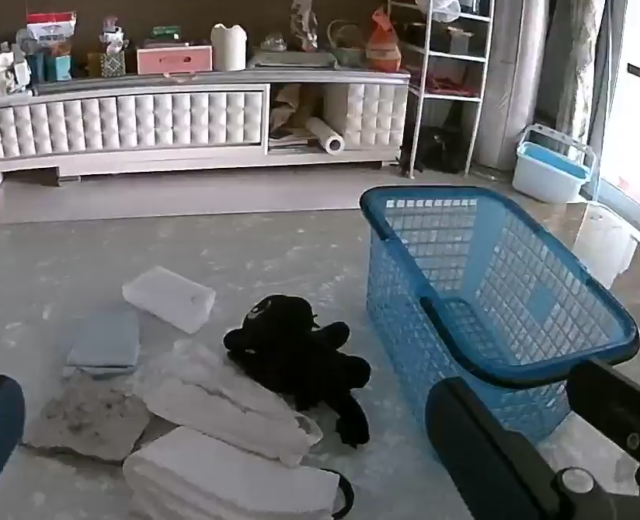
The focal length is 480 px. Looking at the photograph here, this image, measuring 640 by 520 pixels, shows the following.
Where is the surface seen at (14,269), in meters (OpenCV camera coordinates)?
(-0.382, 0.016, 0.512)

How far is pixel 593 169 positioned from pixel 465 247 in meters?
1.879

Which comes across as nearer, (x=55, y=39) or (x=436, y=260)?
(x=436, y=260)

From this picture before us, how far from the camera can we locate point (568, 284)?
15.92 inches

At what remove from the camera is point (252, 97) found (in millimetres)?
1712

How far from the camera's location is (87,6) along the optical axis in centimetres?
158.0

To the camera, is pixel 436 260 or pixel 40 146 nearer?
pixel 436 260

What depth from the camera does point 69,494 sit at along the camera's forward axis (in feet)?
0.965

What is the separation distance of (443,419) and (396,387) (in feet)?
1.178

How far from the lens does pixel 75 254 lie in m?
0.557

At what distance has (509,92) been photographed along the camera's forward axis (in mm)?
1946

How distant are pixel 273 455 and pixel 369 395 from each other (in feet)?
0.381

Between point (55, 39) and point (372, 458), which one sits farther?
point (55, 39)

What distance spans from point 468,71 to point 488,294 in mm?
1743

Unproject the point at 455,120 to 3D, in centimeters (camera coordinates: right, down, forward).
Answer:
(65.3, -62.9, 210.5)

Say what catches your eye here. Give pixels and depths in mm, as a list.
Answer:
- light blue folded cloth (106,339): 436 mm
- blue basket (487,284): 520 mm
- folded white cloth (223,401): 372 mm
- white sponge block (170,296): 488 mm
- black plush toy (297,354): 403 mm
- grey rag (91,420): 355 mm

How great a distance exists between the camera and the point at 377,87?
1845 millimetres

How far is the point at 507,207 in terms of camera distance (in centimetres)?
48.9
